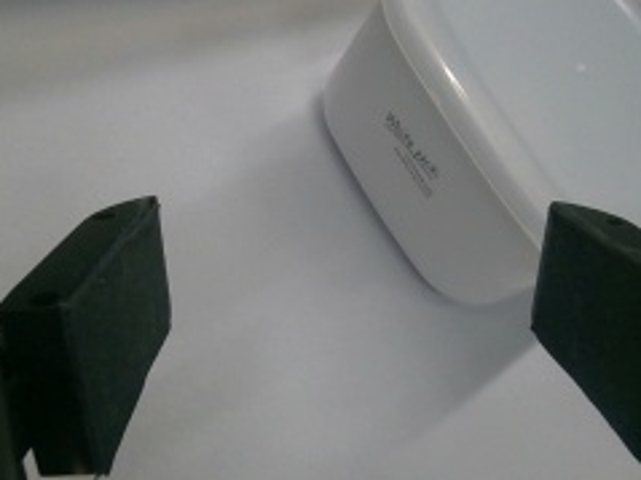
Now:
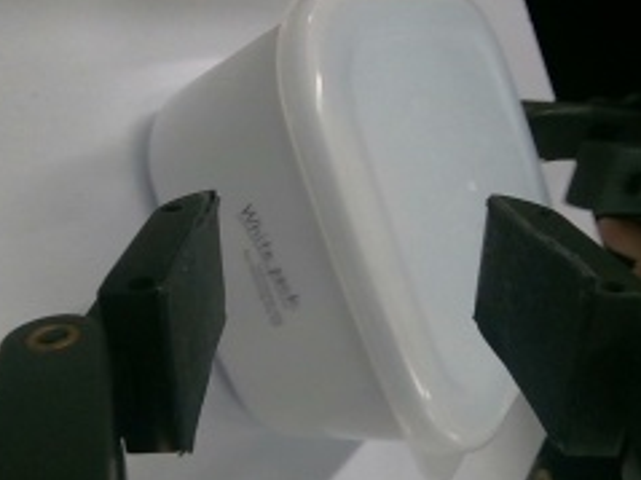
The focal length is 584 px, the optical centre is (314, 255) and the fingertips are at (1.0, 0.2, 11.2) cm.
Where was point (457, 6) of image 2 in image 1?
out of view
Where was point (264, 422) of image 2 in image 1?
[449, 294]
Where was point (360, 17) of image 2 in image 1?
out of view
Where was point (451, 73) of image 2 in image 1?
out of view
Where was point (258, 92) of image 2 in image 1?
[381, 40]
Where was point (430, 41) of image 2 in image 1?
out of view
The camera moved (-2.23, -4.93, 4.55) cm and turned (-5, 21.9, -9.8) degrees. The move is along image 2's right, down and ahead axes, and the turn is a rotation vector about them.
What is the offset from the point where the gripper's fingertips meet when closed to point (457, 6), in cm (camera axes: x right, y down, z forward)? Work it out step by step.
Match in image 1: out of view, so can't triangulate
Depth: about 17.5 cm
Right of the camera = (x - centre x) * depth / focal length = (457 - 314) * 17.5 / 584 = 4.3 cm
Down from the camera = (y - centre y) * depth / focal length = (6 - 255) * 17.5 / 584 = -7.5 cm
From the fingertips = (right, down, depth) - fingertips = (4.3, -7.5, 17.5) - (1.0, 0.2, 11.2) = (3.3, -7.7, 6.3) cm
Is that point where the fingertips would close? no
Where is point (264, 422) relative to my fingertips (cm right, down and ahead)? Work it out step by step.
Match in image 1: (449, 294)
Lens distortion: small
Without the rotation = (449, 294) rotated by (5, -21.9, 9.8) degrees = (219, 245)
Shift in y = 245 - 422 = -177 px
Pixels from centre = 245 - 255 = -10 px
Depth = (focal length * move down - pixels from centre * move ahead) / shift = (584 * (-4.93) - (-10) * 4.55) / (-177) = (-2879.12 - (-45.5)) / (-177) = -2833.62 / (-177) = 16.0 cm
Right of the camera = (x - centre x) * depth / focal length = (264 - 314) * 16.0 / 584 = -1.4 cm
Down from the camera = (y - centre y) * depth / focal length = (422 - 255) * 16.0 / 584 = 4.6 cm
From the fingertips = (right, down, depth) - fingertips = (-1.4, 4.6, 16.0) - (1.0, 0.2, 11.2) = (-2.4, 4.4, 4.8) cm
Is that point where the fingertips would close? no
